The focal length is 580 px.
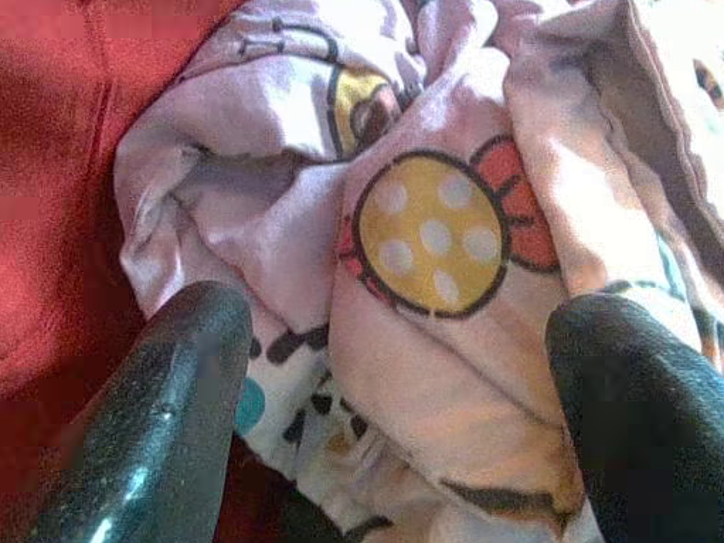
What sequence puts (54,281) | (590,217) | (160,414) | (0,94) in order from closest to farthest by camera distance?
1. (160,414)
2. (0,94)
3. (590,217)
4. (54,281)

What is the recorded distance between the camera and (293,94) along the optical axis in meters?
0.256

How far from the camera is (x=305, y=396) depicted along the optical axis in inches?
9.84

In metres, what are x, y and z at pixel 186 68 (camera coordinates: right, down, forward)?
(-0.081, -0.093, 0.263)

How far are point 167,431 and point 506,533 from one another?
194 mm

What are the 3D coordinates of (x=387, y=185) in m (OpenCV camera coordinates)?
(0.010, -0.035, 0.235)

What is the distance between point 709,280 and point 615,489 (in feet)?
0.567

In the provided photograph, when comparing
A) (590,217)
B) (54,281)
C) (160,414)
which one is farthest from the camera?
(54,281)

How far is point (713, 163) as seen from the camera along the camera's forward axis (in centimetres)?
22.0

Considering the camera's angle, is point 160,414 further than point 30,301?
No

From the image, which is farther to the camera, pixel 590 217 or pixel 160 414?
pixel 590 217

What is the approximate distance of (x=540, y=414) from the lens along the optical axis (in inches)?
7.87

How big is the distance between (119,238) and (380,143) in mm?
128

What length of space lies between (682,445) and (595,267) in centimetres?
14.1

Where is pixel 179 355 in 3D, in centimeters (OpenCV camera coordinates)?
(-2.4, 1.1, 7.3)

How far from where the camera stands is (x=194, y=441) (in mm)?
69

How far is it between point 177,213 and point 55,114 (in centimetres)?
7.0

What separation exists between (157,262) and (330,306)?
82 millimetres

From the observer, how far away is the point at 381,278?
0.746ft

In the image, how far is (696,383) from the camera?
0.068 meters

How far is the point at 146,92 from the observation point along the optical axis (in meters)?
0.252

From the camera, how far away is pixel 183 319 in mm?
84

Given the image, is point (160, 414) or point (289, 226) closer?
point (160, 414)
